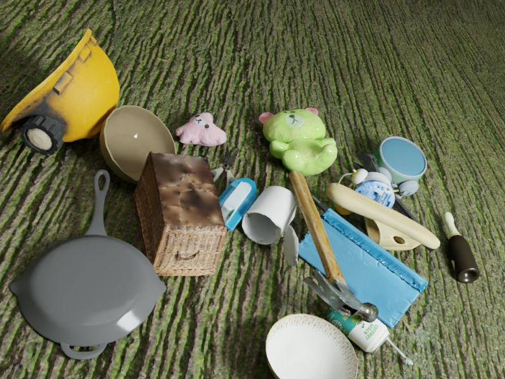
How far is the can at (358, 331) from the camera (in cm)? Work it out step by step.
Edges: (330, 310), (376, 351)
Real size across the view ~ 10.3 cm
Size in the image = sqrt((376 - 330)**2 + (351 - 310)**2) = 62 px
Focal length ~ 590 px
Distance from the camera = focal length * real size / size in the image = 590 * 10.3 / 62 = 98.0 cm
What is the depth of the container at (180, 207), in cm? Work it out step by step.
Edges: (169, 153), (191, 276)
Real size across the view ~ 20.9 cm
Size in the image = sqrt((191 - 169)**2 + (276 - 153)**2) = 125 px
Distance from the camera = focal length * real size / size in the image = 590 * 20.9 / 125 = 98.6 cm
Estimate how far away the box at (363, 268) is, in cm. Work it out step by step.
Edges: (307, 232), (406, 310)
Real size across the view ~ 23.6 cm
Size in the image = sqrt((406 - 307)**2 + (310 - 232)**2) = 126 px
Distance from the camera = focal length * real size / size in the image = 590 * 23.6 / 126 = 110.5 cm
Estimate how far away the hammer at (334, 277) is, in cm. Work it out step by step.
Edges: (289, 172), (372, 322)
Real size across the view ~ 29.5 cm
Size in the image = sqrt((372 - 289)**2 + (322 - 172)**2) = 171 px
Distance from the camera = focal length * real size / size in the image = 590 * 29.5 / 171 = 101.8 cm
